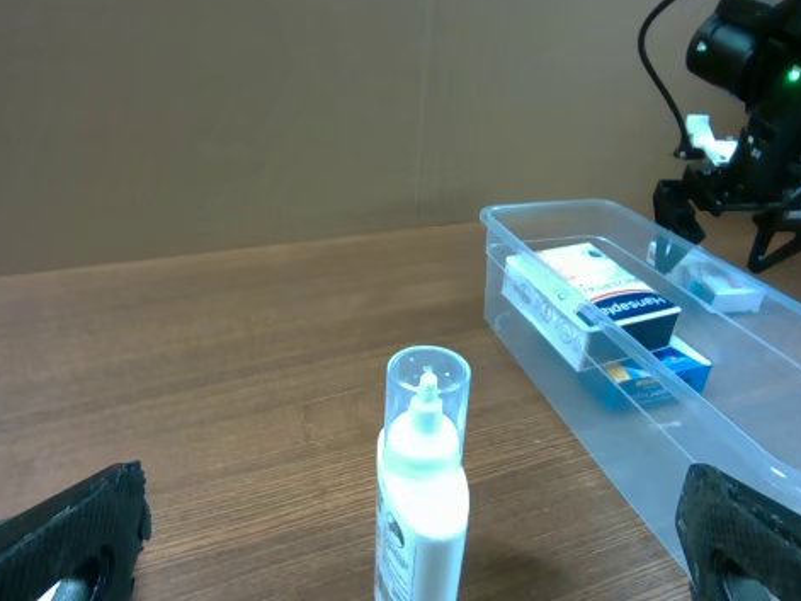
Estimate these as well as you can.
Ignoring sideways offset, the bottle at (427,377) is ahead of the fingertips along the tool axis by 0.087m.
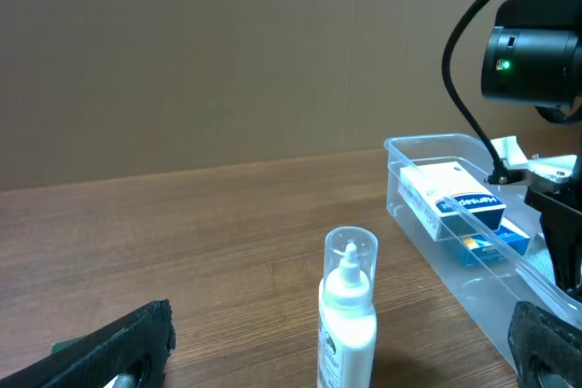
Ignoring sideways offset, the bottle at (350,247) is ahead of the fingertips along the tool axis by 0.087m.
